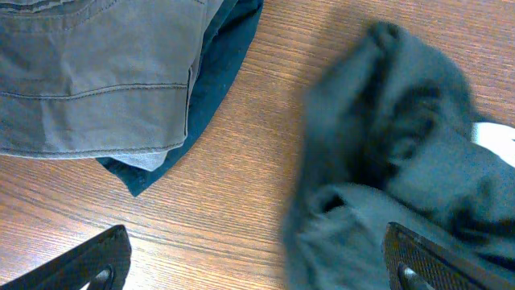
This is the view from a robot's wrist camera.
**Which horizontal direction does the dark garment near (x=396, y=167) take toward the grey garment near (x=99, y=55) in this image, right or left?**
Left.

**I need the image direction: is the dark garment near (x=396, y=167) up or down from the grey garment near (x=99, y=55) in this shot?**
Down.

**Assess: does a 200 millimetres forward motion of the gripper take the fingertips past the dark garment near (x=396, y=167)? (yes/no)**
Yes.

